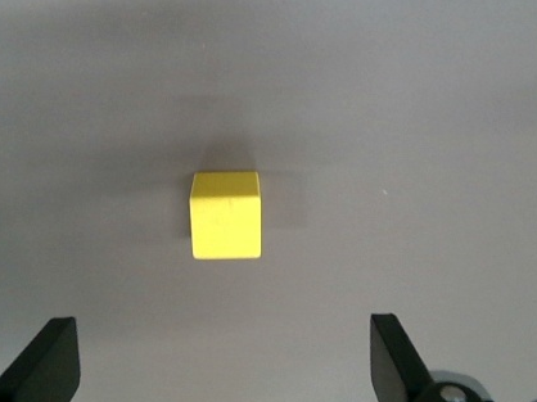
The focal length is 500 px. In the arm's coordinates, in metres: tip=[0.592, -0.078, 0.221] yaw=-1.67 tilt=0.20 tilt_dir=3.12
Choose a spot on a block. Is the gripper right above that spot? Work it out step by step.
Block: pixel (225, 213)
Where the gripper would land: (235, 130)
Error right in the image ≈ -0.007 m
Error up in the image ≈ -0.047 m
Image right, in the arm's axes = (cos(yaw), sin(yaw)) = (cos(-1.67), sin(-1.67)) = (-0.099, -0.995)
Image up, in the arm's axes = (-sin(yaw), cos(yaw)) = (0.995, -0.099)
Move = error right × image right + error up × image up = -0.007 × (-0.099, -0.995) + (-0.047) × (0.995, -0.099) = (-0.046, 0.012) m
New position = tip + move = (0.592, -0.078) + (-0.046, 0.012) = (0.546, -0.066) m
Length of the move = √((-0.046)² + 0.012²) = 0.048 m
Lined up (within 0.02 m)? 0.048 ≥ 0.02, so no
